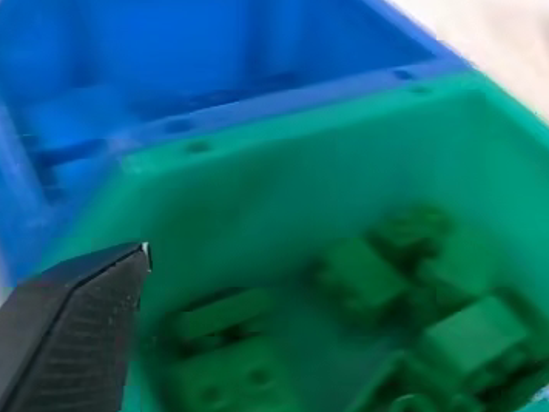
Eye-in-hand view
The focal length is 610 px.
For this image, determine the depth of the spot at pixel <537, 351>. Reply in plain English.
As far as I can tell, the spot at pixel <537, 351> is 19.6 cm from the camera.

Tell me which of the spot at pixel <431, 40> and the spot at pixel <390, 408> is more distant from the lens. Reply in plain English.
Checking the spot at pixel <431, 40> against the spot at pixel <390, 408>, the farther from the camera turns out to be the spot at pixel <431, 40>.

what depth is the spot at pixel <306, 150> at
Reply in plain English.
The spot at pixel <306, 150> lies at roughly 19.4 cm from the camera.

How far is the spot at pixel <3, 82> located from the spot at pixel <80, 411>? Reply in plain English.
The straight-line distance between the spot at pixel <3, 82> and the spot at pixel <80, 411> is 21.1 cm.

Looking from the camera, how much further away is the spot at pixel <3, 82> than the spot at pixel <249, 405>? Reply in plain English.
The front-to-back separation from the spot at pixel <249, 405> back to the spot at pixel <3, 82> is 7.5 cm.

